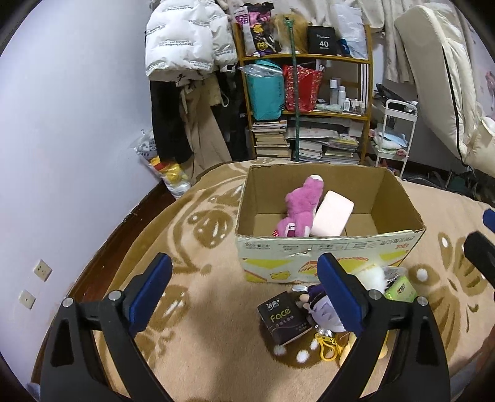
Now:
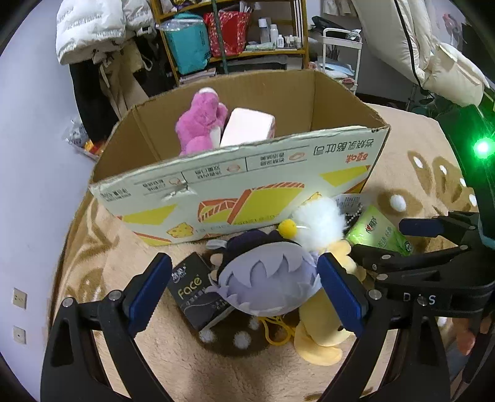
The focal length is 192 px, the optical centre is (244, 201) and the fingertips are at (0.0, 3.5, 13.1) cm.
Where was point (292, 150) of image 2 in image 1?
[371, 242]
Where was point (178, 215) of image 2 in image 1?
[288, 266]
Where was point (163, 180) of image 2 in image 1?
[298, 246]
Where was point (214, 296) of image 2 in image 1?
[299, 322]
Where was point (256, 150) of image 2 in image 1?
[355, 240]
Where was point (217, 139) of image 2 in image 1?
[314, 213]
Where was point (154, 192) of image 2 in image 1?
[286, 251]
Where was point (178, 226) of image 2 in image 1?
[281, 272]
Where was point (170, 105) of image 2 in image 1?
[278, 175]
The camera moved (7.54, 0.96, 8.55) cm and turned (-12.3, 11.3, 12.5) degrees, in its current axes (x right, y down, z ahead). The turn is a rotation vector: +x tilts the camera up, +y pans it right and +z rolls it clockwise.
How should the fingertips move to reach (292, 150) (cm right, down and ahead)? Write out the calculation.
Match in image 1: (371, 242)
Lens distortion: too large to triangulate
Depth by eye ≈ 11.7 cm
Right of the camera ≈ 3.0 cm
Down from the camera ≈ -3.3 cm
From the fingertips = (right, down, depth) - fingertips = (3.0, -3.3, 11.7) - (0.0, 3.5, 13.1) = (3.0, -6.8, -1.4) cm
Would the fingertips close on that exact spot? no
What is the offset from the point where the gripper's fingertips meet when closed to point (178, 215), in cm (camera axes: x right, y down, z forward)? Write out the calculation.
Match in image 1: (288, 266)
Lens distortion: too large to triangulate
Depth by eye ≈ 15.5 cm
Right of the camera ≈ -5.7 cm
Down from the camera ≈ 1.2 cm
From the fingertips = (right, down, depth) - fingertips = (-5.7, 1.2, 15.5) - (0.0, 3.5, 13.1) = (-5.7, -2.3, 2.4) cm
Would the fingertips close on that exact spot? no
